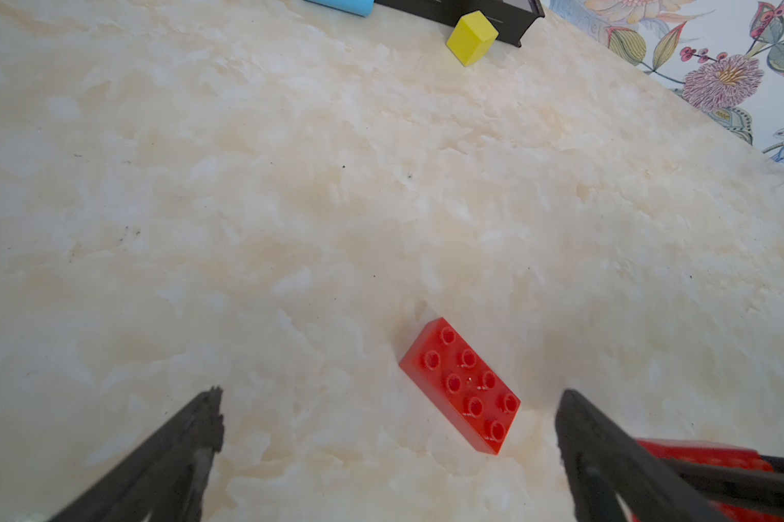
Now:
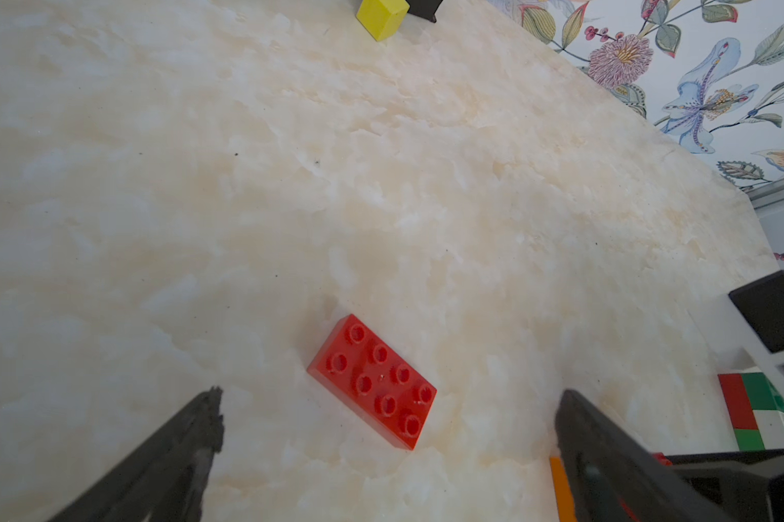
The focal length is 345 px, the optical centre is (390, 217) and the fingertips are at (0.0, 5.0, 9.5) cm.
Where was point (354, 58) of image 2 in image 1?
[444, 82]
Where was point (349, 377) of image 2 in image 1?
[440, 375]
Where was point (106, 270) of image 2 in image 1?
[245, 257]
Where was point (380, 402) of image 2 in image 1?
[468, 403]
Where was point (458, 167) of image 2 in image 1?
[541, 188]
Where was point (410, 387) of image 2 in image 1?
[496, 393]
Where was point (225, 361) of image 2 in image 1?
[332, 345]
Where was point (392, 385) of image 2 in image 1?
[479, 389]
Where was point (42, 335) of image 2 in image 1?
[200, 304]
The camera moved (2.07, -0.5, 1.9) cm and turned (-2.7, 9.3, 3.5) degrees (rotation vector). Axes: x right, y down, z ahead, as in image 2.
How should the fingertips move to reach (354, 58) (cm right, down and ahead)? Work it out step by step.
Match in image 1: (444, 82)
Lens distortion: small
Corrected for the turn = (444, 82) rotated by (2.7, -9.3, -3.5) degrees = (379, 63)
Shift in x = 379 − 354 = 25 px
Pixels from centre = 379 − 390 = -11 px
Depth = (focal length × move right − pixels from centre × move ahead) ÷ shift = (345 × 2.07 − (-11) × 1.9) ÷ 25 = (714.15 − (-20.9)) ÷ 25 = 735.05 ÷ 25 = 29.4 cm
Right of the camera ≈ -3.1 cm
Down from the camera ≈ -12.7 cm
From the fingertips = (right, down, depth) − fingertips = (-3.1, -12.7, 29.4) − (0.0, 5.0, 9.5) = (-3.1, -17.7, 19.9) cm
Would the fingertips close on that exact spot? no
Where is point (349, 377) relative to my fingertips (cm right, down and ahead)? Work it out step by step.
Match in image 1: (440, 375)
Lens distortion: small
Corrected for the turn = (440, 375) rotated by (2.7, -9.3, -3.5) degrees = (392, 352)
Shift in x = 392 − 349 = 43 px
Pixels from centre = 392 − 390 = 2 px
Depth = (focal length × move right − pixels from centre × move ahead) ÷ shift = (345 × 2.07 − 2 × 1.9) ÷ 43 = (714.15 − 3.8) ÷ 43 = 710.35 ÷ 43 = 16.5 cm
Right of the camera ≈ -2.0 cm
Down from the camera ≈ 7.2 cm
From the fingertips = (right, down, depth) − fingertips = (-2.0, 7.2, 16.5) − (0.0, 5.0, 9.5) = (-2.0, 2.2, 7.0) cm
Would the fingertips close on that exact spot? no
